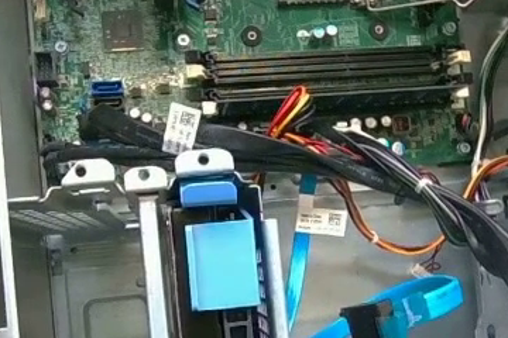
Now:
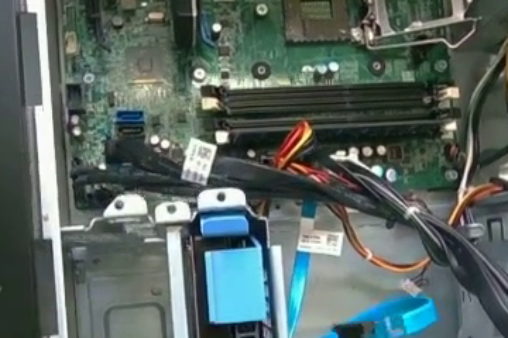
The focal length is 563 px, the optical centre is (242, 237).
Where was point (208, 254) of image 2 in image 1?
[189, 228]
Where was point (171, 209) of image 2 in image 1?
[143, 174]
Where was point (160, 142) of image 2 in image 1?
[141, 116]
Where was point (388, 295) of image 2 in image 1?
[398, 280]
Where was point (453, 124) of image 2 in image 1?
[465, 90]
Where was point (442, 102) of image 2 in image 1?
[451, 67]
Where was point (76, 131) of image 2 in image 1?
[47, 105]
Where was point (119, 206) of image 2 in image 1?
[80, 172]
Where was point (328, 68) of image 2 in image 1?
[325, 32]
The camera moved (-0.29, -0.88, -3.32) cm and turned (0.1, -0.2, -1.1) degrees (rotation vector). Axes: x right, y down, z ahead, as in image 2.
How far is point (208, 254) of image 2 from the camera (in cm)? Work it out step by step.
In image 1: (189, 228)
Lens distortion: small
Corrected for the turn = (189, 228) rotated by (-0.1, 0.2, 1.1) degrees = (191, 228)
Parallax in y = 228 - 254 = -26 px
Pixels from centre = 228 - 237 = -9 px
Depth = (focal length · move down - pixels from centre · move ahead) / parallax = (563 · (-0.88) - (-9) · (-3.32)) / (-26) = (-495.44 - 29.88) / (-26) = -525.32 / (-26) = 20.2 cm
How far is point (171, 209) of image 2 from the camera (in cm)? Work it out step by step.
In image 1: (143, 174)
Lens distortion: small
Corrected for the turn = (143, 174) rotated by (-0.1, 0.2, 1.1) degrees = (146, 173)
Parallax in y = 173 - 209 = -36 px
Pixels from centre = 173 - 237 = -64 px
Depth = (focal length · move down - pixels from centre · move ahead) / parallax = (563 · (-0.88) - (-64) · (-3.32)) / (-36) = (-495.44 - 212.48) / (-36) = -707.92 / (-36) = 19.7 cm
